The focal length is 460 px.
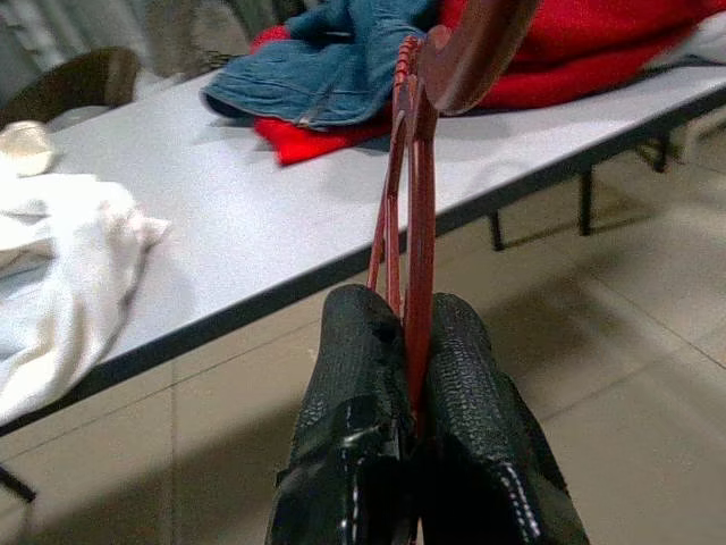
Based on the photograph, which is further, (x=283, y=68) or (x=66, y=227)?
(x=283, y=68)

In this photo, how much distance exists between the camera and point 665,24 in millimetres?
271

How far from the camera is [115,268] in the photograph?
0.788 feet

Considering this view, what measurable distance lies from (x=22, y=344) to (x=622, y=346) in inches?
40.02

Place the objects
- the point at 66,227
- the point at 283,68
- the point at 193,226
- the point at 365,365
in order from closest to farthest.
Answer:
the point at 365,365
the point at 66,227
the point at 193,226
the point at 283,68

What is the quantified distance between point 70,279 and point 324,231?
129 millimetres

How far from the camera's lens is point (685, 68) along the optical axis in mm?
297

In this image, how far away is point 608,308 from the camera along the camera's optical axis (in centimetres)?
101.7

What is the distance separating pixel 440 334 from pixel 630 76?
1.030 ft

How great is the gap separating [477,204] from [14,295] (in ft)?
0.864

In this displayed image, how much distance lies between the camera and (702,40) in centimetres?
27.6

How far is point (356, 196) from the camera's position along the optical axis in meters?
0.279

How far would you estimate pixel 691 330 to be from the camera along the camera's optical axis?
91.7cm

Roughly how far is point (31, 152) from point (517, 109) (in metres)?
0.542

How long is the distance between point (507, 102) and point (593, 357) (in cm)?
78.9

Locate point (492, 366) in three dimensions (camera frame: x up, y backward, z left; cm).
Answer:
(-1.4, -6.8, -2.0)

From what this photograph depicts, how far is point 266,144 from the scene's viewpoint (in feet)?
1.292

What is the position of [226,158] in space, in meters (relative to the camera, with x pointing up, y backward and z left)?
(0.096, -0.389, 0.116)

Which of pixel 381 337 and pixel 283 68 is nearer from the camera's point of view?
pixel 381 337

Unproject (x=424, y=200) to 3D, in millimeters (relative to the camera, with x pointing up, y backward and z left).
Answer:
(12, -76, -11)

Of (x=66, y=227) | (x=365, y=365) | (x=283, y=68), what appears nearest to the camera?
(x=365, y=365)

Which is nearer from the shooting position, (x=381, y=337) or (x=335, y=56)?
(x=381, y=337)

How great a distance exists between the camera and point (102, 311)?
0.225 meters
